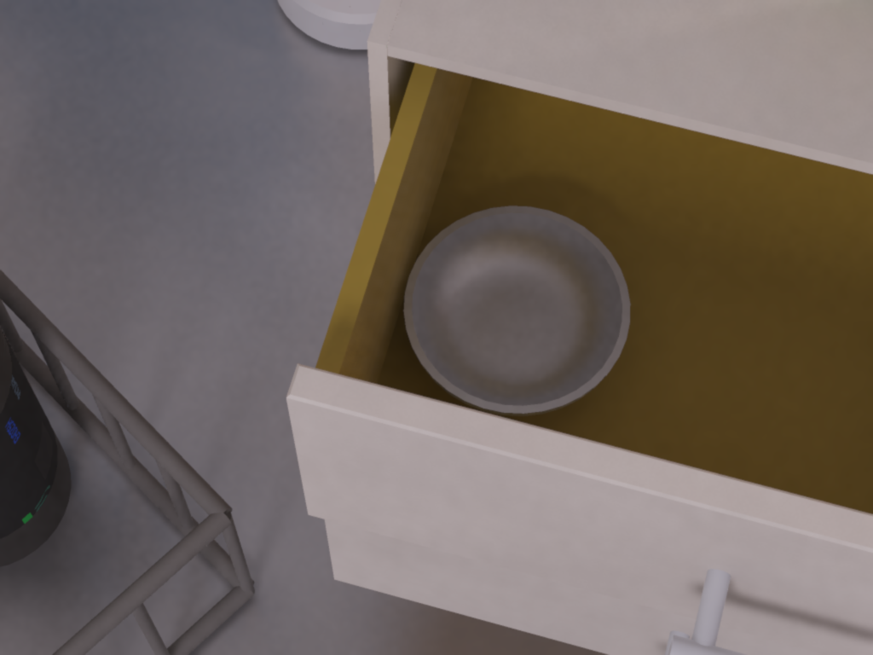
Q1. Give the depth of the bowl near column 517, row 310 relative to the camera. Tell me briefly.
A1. That's 738 mm.

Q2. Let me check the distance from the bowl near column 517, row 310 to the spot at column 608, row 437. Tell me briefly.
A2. Straight line: 61 mm.

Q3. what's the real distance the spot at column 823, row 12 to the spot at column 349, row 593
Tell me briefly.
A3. Estimated: 447 mm.

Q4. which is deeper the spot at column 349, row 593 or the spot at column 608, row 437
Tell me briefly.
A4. The spot at column 349, row 593 is further.

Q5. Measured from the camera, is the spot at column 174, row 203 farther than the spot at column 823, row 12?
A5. Yes.

